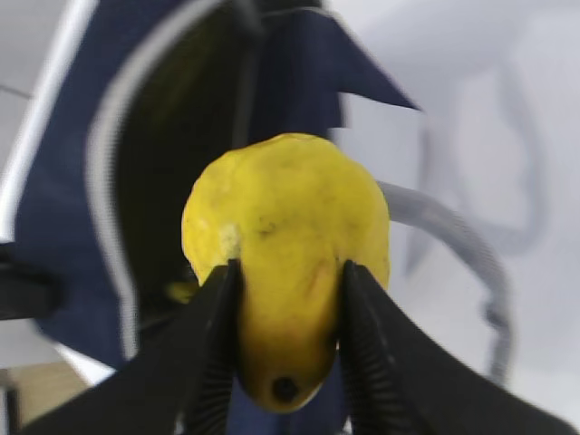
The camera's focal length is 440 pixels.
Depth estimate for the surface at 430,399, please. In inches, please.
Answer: 2.5 in.
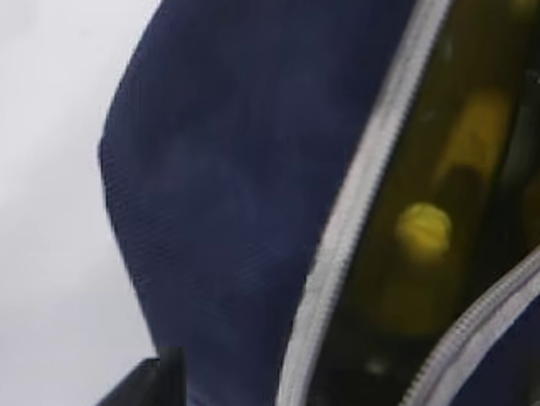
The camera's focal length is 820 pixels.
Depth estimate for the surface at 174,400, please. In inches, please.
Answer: 4.4 in.
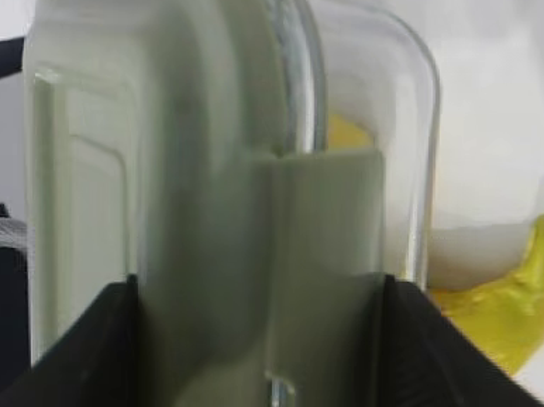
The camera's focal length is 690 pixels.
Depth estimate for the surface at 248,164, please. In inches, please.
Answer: 3.8 in.
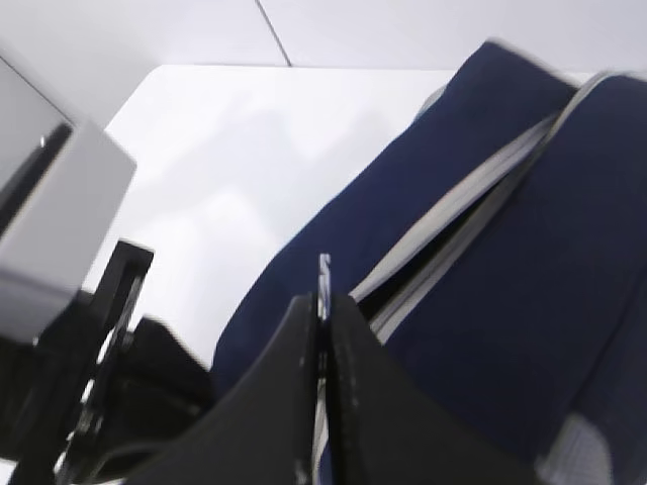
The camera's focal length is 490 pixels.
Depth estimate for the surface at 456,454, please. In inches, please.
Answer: 2.4 in.
